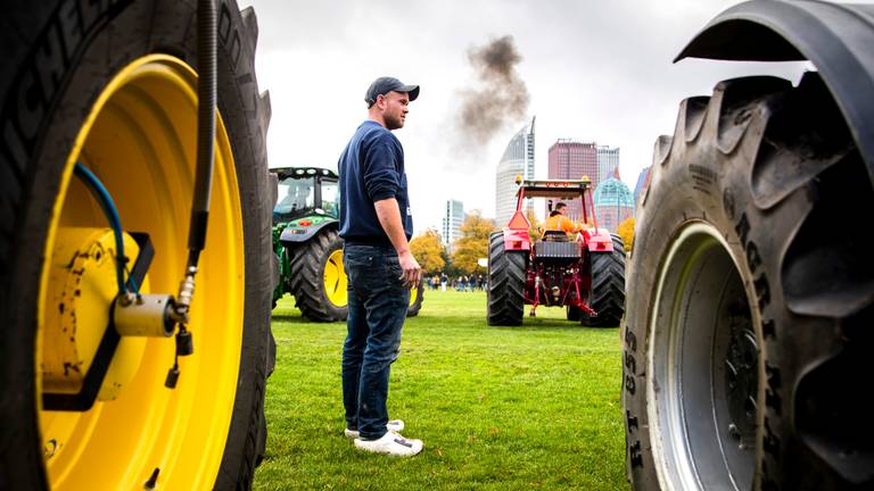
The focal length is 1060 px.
[request] What's the white sneaker at x=392, y=446's width? Give it in m. Round it. Use a full sentence.
[reply] For the white sneaker at x=392, y=446, the width is 0.1m.
[request] Please tell me how long the white sneaker at x=392, y=446 is. Give it in m. Round it. Use a full sentence.
[reply] Measured along its longest side, the white sneaker at x=392, y=446 is about 0.3m.
[request] Give the depth of the white sneaker at x=392, y=446 relative to the camera. Give it in m. Round it. Use a full sentence.
[reply] From where the picture was taken, the white sneaker at x=392, y=446 is about 4.9m away.
